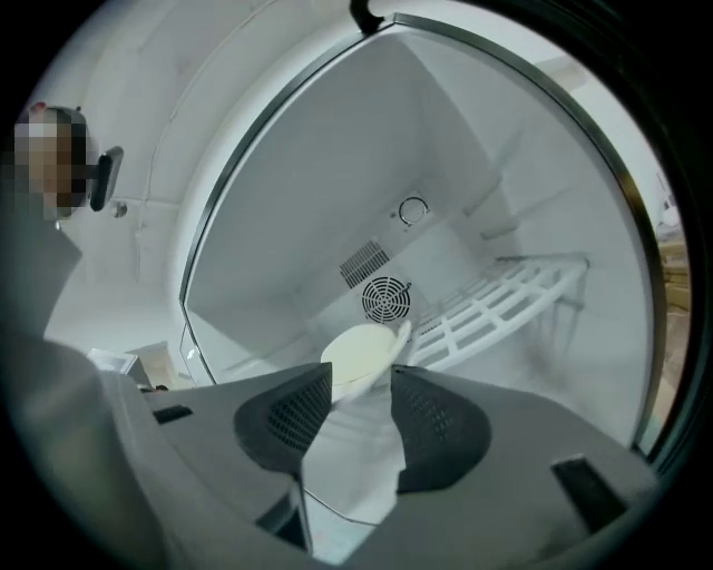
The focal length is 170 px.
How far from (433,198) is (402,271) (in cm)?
12.0

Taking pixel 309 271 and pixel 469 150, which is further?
pixel 309 271

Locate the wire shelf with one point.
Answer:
(500, 295)

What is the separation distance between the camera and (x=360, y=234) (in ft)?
0.910

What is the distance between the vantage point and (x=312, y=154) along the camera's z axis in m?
0.116

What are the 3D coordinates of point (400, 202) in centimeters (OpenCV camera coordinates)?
(6.8, -12.8, 24.5)

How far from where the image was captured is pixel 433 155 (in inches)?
5.97

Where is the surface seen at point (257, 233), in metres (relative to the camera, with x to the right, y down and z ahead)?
(-0.105, -0.053, 0.160)

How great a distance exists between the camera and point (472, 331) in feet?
0.337

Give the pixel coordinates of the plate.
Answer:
[363, 355]

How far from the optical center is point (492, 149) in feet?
0.252

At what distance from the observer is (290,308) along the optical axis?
32.8 centimetres

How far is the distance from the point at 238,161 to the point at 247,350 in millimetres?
237

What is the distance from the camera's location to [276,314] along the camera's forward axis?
29.5cm

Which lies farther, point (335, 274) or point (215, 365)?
point (335, 274)

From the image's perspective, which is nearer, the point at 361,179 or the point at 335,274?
the point at 361,179

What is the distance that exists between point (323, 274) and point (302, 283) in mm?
55

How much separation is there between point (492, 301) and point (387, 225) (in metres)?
0.188

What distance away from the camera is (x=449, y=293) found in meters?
0.234
